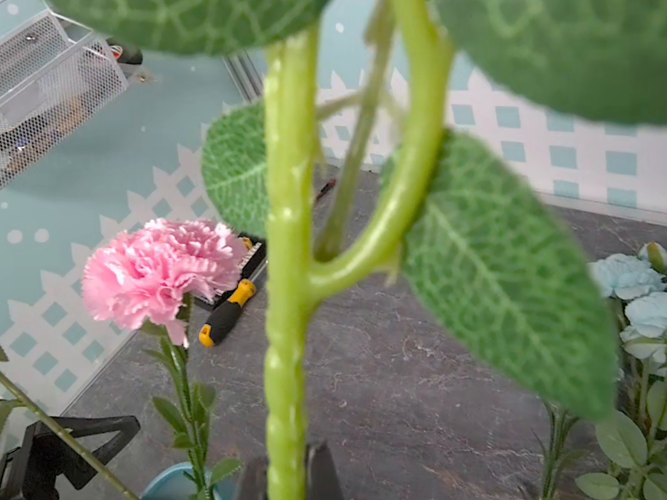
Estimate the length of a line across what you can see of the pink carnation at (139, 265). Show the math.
Actual span ≈ 5.9 cm
Edges: (94, 252), (222, 291)
Apparent span = √((222 - 94)² + (291 - 252)²) = 134 px
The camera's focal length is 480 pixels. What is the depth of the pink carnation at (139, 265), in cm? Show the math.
Distance from the camera = focal length × actual span / apparent span = 480 × 5.9 / 134 = 21.1 cm
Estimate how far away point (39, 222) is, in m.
0.741
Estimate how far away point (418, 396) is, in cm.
50.0
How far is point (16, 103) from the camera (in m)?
0.551
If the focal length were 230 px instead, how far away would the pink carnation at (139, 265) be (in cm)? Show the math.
Distance from the camera = focal length × actual span / apparent span = 230 × 5.9 / 134 = 10.1 cm
